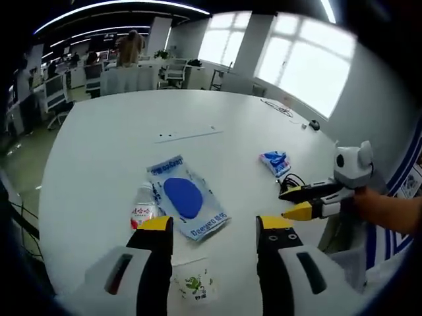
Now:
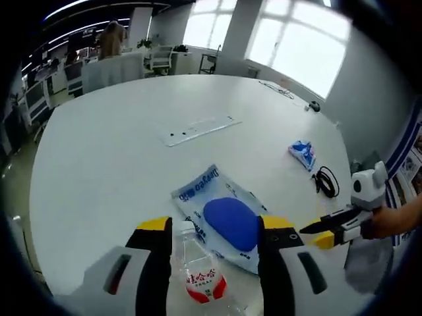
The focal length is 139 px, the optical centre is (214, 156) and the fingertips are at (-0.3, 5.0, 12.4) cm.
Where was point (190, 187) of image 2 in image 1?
[159, 167]
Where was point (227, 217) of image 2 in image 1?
[178, 190]
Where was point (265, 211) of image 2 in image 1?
[211, 194]
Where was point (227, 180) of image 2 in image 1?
[188, 168]
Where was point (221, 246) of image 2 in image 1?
[169, 209]
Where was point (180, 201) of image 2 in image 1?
[151, 174]
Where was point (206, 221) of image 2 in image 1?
[164, 190]
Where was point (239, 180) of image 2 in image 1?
[200, 171]
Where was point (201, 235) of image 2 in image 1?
[157, 197]
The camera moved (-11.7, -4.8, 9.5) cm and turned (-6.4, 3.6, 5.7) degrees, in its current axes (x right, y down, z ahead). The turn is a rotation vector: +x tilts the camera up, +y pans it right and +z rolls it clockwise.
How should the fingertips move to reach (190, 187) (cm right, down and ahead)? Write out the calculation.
Match in image 1: (159, 167)
Lens distortion: too large to triangulate
Estimated depth ≈ 22.8 cm
Right of the camera ≈ -4.1 cm
Down from the camera ≈ 5.3 cm
From the fingertips = (right, down, depth) − fingertips = (-4.1, 5.3, 22.8) − (-0.3, 5.0, 12.4) = (-3.8, 0.3, 10.4) cm
Would the fingertips close on that exact spot? no
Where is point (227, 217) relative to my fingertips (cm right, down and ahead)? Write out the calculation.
Match in image 1: (178, 190)
Lens distortion: small
With the camera's turn undone = (178, 190) rotated by (6.4, -3.6, -5.7) degrees = (172, 178)
Shift in x = 172 − 227 = -55 px
Pixels from centre = 172 − 214 = -42 px
Depth = (focal length × move right − pixels from centre × move ahead) / shift = (139 × (-11.7) − (-42) × 9.5) / (-55) = (-1626.3 − (-399)) / (-55) = -1227.3 / (-55) = 22.3 cm
Right of the camera ≈ 2.1 cm
Down from the camera ≈ 10.6 cm
From the fingertips = (right, down, depth) − fingertips = (2.1, 10.6, 22.3) − (-0.3, 5.0, 12.4) = (2.4, 5.6, 9.9) cm
Would the fingertips close on that exact spot? no
